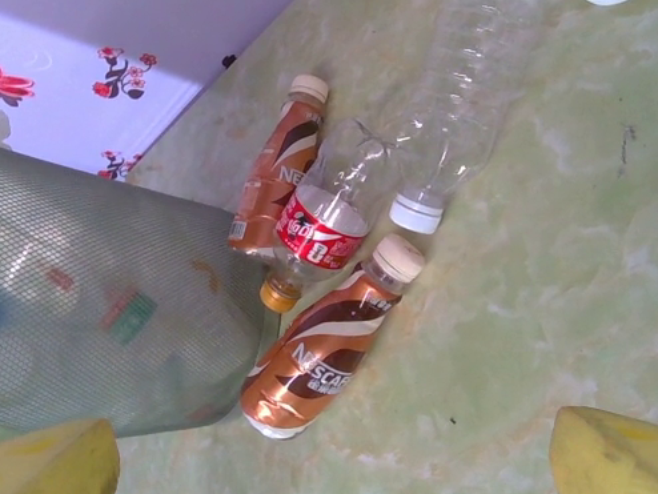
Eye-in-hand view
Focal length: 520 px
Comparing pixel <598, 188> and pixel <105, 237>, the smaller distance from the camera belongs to pixel <598, 188>.
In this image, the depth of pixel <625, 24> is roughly 27 centimetres.
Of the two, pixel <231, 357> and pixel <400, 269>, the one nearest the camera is pixel <400, 269>.
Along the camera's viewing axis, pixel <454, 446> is 31 centimetres out.
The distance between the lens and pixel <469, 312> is 32 centimetres.
